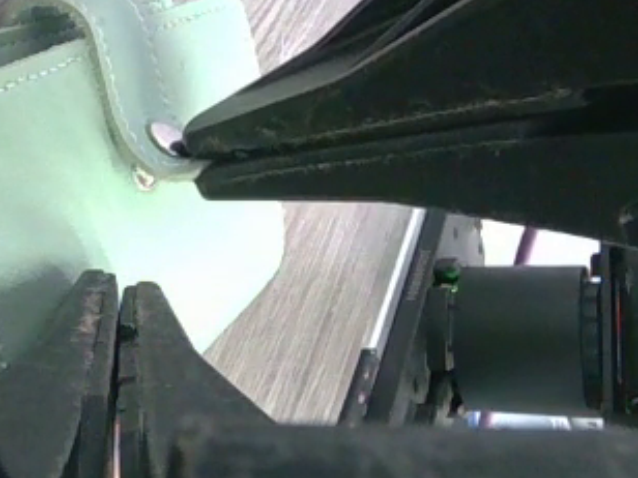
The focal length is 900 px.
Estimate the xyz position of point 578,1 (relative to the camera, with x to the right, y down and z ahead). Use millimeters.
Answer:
(28, -26, 105)

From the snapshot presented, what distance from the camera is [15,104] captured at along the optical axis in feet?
0.42

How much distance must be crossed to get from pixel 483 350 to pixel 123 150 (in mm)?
259

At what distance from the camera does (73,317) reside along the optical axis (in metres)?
0.12

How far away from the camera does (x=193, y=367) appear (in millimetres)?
101

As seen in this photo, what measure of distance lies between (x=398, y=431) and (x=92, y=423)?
0.06m

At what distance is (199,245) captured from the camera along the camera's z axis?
17.6 centimetres

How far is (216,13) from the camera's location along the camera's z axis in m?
0.18

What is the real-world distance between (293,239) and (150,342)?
17.7 centimetres

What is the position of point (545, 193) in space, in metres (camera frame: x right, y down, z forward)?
(0.028, -0.006, 0.123)

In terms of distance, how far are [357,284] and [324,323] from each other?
3.9 centimetres

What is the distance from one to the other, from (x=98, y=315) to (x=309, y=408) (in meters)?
0.18

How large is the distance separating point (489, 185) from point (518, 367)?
266mm

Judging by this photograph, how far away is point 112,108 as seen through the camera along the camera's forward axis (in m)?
0.15

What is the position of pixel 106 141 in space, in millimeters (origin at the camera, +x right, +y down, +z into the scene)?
(-37, -17, 150)

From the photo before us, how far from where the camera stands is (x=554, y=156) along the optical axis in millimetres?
118

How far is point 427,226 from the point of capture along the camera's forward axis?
1.394 feet

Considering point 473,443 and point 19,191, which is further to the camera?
point 19,191

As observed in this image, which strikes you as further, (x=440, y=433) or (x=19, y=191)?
(x=19, y=191)

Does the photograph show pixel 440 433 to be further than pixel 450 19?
No

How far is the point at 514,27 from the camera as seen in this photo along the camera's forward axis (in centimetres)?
11.2
